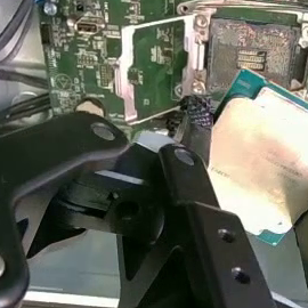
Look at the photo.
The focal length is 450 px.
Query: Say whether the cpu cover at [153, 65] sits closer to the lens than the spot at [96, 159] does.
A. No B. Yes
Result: A.
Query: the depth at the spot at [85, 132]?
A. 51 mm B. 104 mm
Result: B.
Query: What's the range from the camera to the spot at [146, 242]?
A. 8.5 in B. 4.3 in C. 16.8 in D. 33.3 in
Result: B.
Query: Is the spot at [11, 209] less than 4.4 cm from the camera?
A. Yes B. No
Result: B.
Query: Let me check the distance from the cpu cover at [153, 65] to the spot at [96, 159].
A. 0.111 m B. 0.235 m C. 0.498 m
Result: B.
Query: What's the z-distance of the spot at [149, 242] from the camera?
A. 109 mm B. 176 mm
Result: A.
